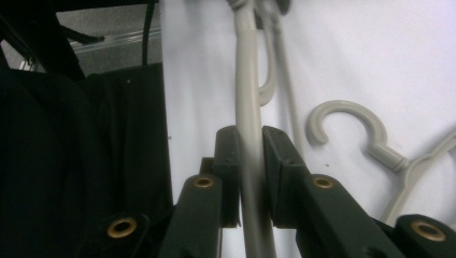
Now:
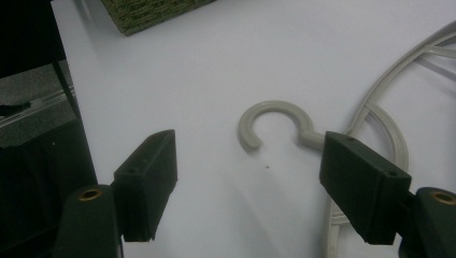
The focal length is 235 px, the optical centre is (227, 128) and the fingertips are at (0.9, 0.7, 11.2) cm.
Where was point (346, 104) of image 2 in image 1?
[431, 129]
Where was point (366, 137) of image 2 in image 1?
[444, 169]
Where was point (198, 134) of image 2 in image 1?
[267, 113]
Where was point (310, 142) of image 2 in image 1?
[379, 155]
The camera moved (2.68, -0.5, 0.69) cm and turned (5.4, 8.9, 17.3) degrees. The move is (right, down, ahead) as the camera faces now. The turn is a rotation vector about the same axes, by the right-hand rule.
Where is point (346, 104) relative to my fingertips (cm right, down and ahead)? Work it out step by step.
Same point in image 1: (431, 129)
Lens distortion: small
Corrected for the turn = (431, 129) rotated by (-5.4, -8.9, -17.3) degrees = (369, 101)
Parallax in x = 369 - 346 = 23 px
Pixels from centre = 369 - 227 = 142 px
Depth = (focal length · move right - pixels from centre · move ahead) / parallax = (235 · 2.68 - 142 · 0.69) / 23 = (629.8 - 97.98) / 23 = 531.82 / 23 = 23.1 cm
Right of the camera = (x - centre x) · depth / focal length = (346 - 227) · 23.1 / 235 = 11.7 cm
Down from the camera = (y - centre y) · depth / focal length = (104 - 128) · 23.1 / 235 = -2.4 cm
From the fingertips = (right, down, depth) - fingertips = (11.7, -2.4, 23.1) - (0.9, 0.7, 11.2) = (10.8, -3.1, 11.9) cm
Between the fingers? no
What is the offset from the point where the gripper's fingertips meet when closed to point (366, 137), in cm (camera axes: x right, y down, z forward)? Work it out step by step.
Same point in image 1: (444, 169)
Lens distortion: small
Corrected for the turn = (444, 169) rotated by (-5.4, -8.9, -17.3) degrees = (391, 131)
Parallax in x = 391 - 366 = 25 px
Pixels from centre = 391 - 227 = 164 px
Depth = (focal length · move right - pixels from centre · move ahead) / parallax = (235 · 2.68 - 164 · 0.69) / 25 = (629.8 - 113.16) / 25 = 516.64 / 25 = 20.7 cm
Right of the camera = (x - centre x) · depth / focal length = (366 - 227) · 20.7 / 235 = 12.2 cm
Down from the camera = (y - centre y) · depth / focal length = (137 - 128) · 20.7 / 235 = 0.8 cm
From the fingertips = (right, down, depth) - fingertips = (12.2, 0.8, 20.7) - (0.9, 0.7, 11.2) = (11.3, 0.1, 9.5) cm
Between the fingers? no
